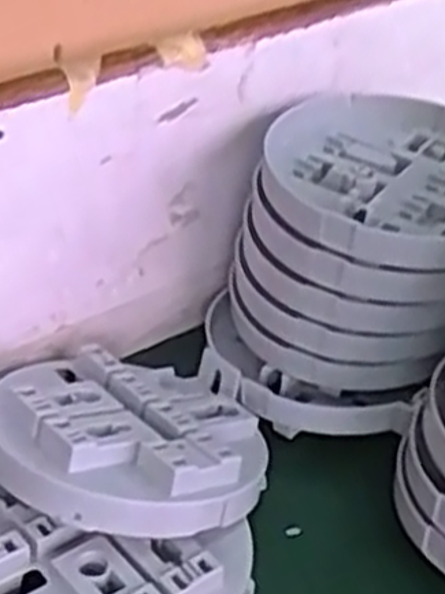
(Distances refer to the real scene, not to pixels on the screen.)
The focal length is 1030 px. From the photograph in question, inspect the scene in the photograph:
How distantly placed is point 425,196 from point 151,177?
0.345 feet

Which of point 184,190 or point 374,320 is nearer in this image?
point 374,320

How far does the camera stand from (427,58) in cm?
49.2

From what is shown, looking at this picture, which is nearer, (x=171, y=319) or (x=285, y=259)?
(x=285, y=259)

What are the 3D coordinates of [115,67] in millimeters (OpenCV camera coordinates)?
(-38, -81, 375)

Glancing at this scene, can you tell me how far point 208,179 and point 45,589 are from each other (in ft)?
0.594

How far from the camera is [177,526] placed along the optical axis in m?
0.335

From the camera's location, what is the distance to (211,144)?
42.3 centimetres

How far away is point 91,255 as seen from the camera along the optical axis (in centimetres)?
41.2

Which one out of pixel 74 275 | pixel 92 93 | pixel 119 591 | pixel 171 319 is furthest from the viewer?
pixel 171 319

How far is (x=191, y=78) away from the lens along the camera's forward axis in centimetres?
39.7

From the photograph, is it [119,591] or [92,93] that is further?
[92,93]

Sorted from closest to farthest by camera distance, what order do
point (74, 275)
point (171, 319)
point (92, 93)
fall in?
1. point (92, 93)
2. point (74, 275)
3. point (171, 319)

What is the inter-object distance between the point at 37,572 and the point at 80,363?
0.091m

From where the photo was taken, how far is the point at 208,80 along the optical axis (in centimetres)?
40.4

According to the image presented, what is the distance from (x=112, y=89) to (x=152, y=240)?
0.244 feet

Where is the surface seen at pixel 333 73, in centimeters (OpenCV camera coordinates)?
(4.7, -9.4, 45.3)

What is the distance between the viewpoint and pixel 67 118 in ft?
1.205

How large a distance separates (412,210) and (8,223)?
0.148 m

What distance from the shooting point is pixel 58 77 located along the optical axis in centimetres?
36.4

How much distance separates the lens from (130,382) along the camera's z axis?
0.394 m

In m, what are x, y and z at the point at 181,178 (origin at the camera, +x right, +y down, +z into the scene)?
(-0.017, -0.047, 0.421)

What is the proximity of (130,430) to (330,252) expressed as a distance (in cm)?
9.4
